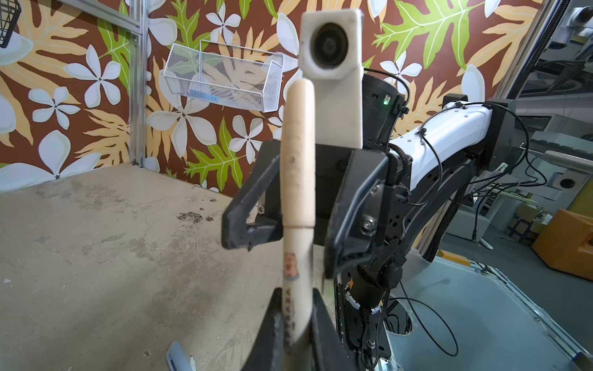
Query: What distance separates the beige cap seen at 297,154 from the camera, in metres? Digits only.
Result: 0.080
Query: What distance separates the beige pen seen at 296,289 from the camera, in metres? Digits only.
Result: 0.073
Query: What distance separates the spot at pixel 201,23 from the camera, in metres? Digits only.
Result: 0.600
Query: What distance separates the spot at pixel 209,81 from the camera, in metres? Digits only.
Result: 0.643
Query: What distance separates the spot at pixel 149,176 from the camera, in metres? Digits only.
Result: 0.642
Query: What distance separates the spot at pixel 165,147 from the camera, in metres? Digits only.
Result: 0.739
